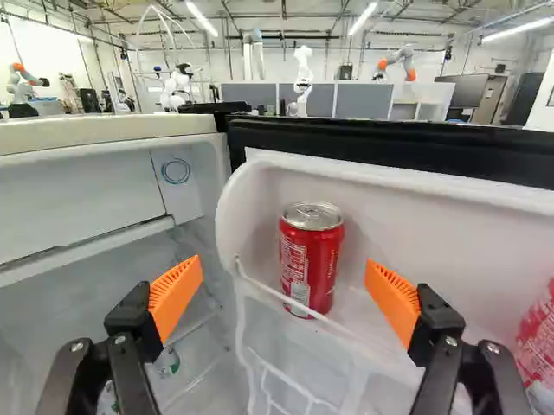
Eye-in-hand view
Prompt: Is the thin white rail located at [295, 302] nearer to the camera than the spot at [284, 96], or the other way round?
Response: thin white rail located at [295, 302]

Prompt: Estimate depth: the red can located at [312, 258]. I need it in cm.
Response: 16.5

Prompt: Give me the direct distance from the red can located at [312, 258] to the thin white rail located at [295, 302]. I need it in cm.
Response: 4.9

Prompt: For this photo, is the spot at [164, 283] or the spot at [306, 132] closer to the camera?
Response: spot at [164, 283]

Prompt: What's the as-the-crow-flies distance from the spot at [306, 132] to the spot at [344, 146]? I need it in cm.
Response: 3.7

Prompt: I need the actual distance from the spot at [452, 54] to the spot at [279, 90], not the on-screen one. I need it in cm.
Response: 806.4

